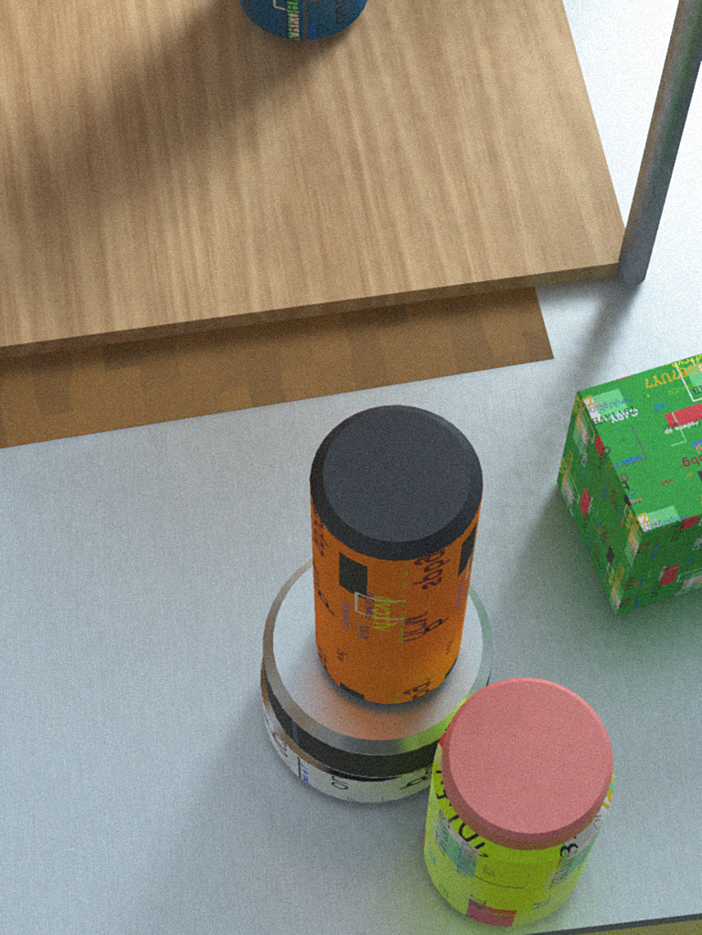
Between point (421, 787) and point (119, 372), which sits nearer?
point (421, 787)

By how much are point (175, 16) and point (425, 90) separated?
127 millimetres

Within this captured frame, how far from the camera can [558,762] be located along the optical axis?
2.046ft

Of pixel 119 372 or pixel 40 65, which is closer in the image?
pixel 119 372

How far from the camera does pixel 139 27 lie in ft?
2.945

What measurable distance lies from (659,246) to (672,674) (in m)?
0.207

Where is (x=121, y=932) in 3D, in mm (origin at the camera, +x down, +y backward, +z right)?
(176, -712, -87)

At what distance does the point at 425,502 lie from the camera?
56.7 cm

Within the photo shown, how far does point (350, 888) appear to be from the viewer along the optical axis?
2.360 ft

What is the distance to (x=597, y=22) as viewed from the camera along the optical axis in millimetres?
913

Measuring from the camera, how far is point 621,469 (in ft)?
2.339

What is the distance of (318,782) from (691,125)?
1.207ft

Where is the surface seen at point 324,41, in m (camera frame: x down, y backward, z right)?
(-0.202, -0.894, -0.013)

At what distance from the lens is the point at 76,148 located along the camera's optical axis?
2.839 ft

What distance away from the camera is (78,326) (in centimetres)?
82.2

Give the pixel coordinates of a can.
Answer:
(392, 550)

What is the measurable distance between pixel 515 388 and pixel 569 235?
0.257 feet
